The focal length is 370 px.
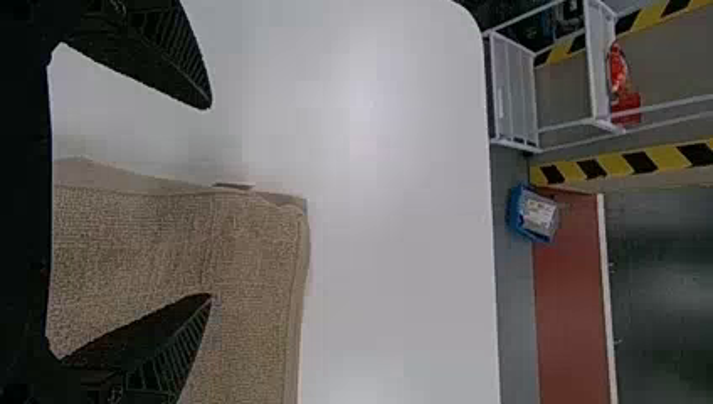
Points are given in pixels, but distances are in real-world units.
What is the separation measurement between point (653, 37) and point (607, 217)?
1.407 meters

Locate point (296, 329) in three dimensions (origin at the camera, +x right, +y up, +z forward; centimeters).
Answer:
(-4.0, -8.6, 24.4)

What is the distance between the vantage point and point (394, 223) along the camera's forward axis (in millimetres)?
320

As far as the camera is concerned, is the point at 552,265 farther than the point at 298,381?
Yes

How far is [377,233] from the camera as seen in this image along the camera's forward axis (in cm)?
30.9

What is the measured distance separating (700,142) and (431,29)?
1611 mm

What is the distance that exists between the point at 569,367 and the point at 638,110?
1554mm

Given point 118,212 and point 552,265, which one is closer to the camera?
point 118,212

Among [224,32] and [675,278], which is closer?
[224,32]

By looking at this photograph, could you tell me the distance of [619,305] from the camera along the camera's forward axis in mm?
2551

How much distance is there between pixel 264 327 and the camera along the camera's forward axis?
0.235 metres

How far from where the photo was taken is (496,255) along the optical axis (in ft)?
5.734

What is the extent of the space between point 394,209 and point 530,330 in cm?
187.8

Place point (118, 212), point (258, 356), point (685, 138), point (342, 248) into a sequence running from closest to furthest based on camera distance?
point (118, 212) → point (258, 356) → point (342, 248) → point (685, 138)

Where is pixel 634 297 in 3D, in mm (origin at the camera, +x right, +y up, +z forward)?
(2099, -730, 2721)

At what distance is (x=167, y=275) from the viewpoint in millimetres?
209

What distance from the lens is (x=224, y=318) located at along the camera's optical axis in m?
0.224

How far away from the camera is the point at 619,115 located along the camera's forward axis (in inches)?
50.90

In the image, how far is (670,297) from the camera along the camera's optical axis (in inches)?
125.03

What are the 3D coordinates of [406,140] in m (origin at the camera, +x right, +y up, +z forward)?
(0.045, 0.055, 0.334)

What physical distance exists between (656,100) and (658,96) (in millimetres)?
14

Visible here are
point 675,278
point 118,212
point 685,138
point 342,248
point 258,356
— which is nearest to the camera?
point 118,212

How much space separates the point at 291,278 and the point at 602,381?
2.846m
